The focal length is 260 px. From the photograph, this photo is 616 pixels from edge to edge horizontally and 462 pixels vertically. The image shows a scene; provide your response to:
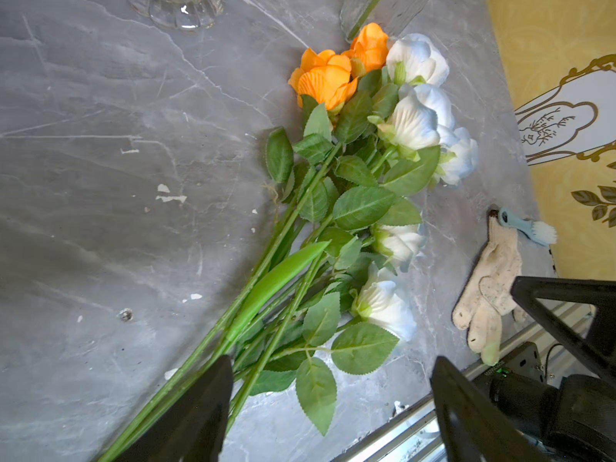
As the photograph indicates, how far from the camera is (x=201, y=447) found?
85 millimetres

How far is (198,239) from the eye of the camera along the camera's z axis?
0.806ft

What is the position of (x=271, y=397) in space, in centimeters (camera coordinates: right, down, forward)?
(-3.3, 14.8, 25.3)

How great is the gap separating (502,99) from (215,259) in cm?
55.2

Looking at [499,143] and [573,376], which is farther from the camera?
[499,143]

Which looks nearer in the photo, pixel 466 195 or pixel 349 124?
pixel 349 124

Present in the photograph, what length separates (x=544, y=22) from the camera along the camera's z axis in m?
0.450

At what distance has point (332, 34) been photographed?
32.6 cm

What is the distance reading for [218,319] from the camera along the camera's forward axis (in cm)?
24.3

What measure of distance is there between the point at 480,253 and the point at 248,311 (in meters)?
0.356

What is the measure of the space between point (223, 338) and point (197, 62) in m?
0.247

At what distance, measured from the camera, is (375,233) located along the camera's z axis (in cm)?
27.7

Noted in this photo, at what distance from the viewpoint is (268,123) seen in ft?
0.924

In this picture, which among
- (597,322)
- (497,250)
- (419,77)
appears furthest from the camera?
(497,250)

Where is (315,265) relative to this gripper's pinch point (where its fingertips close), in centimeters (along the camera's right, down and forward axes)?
(0.1, -1.7, 15.6)

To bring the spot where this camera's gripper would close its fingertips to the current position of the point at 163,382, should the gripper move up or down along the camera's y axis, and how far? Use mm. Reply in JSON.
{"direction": "down", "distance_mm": 68}

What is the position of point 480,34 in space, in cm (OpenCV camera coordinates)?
(32.3, -34.4, 44.8)

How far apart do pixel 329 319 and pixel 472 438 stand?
0.638 ft

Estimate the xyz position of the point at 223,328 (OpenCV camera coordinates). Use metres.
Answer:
(-0.074, 0.081, 0.239)

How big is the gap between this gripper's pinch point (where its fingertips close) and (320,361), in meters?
0.152

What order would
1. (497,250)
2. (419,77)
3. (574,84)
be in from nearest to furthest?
(419,77)
(497,250)
(574,84)

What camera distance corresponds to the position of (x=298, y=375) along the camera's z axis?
0.229m

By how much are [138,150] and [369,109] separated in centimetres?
21.9

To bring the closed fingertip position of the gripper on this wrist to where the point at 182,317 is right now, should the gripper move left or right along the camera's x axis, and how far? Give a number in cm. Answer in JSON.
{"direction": "left", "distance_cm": 11.5}

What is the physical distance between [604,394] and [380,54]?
0.414 metres

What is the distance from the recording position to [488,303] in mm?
363

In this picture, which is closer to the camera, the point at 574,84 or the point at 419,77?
the point at 419,77
